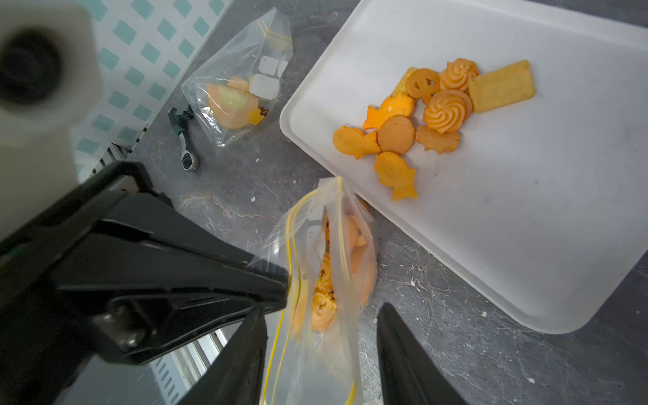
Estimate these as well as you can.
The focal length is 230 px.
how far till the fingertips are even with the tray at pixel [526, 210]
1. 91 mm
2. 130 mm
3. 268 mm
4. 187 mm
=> 2
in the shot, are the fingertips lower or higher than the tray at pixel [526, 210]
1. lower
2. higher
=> 1
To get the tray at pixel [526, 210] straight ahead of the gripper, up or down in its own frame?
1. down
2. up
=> 1
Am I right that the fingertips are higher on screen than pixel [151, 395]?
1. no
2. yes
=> 2
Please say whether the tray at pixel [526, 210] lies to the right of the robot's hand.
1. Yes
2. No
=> 1
